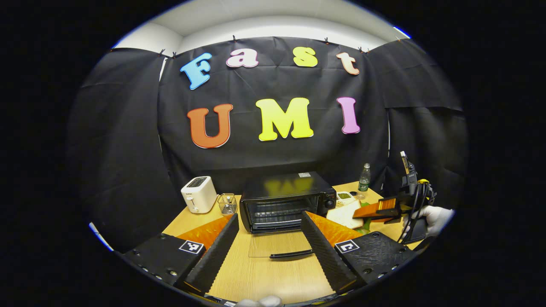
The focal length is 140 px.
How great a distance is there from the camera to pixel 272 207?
1.755ft

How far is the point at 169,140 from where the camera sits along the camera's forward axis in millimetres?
713

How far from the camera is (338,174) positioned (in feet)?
2.703

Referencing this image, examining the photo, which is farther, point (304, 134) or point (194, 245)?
point (304, 134)

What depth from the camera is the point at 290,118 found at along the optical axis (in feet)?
2.507

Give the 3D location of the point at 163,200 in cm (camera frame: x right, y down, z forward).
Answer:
(-71.8, 32.8, 65.3)

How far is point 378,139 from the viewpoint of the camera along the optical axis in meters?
0.746

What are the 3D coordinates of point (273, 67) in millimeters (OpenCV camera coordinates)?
(14, -639, 683)

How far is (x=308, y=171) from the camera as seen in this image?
800mm

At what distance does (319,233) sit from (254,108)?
0.769 m

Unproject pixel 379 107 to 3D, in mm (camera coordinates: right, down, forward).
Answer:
(792, -413, 692)

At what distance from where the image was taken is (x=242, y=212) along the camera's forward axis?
0.397 metres

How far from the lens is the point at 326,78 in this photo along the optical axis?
2.354 feet

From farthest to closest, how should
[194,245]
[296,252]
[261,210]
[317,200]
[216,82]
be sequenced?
1. [216,82]
2. [261,210]
3. [317,200]
4. [296,252]
5. [194,245]

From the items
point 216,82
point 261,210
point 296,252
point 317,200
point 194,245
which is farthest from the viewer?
point 216,82

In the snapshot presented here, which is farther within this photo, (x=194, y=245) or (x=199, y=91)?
(x=199, y=91)

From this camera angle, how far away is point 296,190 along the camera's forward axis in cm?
41.9

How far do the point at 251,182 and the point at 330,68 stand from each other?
97.5 centimetres

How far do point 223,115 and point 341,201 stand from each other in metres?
0.811

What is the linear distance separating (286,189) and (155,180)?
80.7cm

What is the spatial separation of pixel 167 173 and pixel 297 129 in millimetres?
912

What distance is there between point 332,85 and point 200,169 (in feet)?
3.502
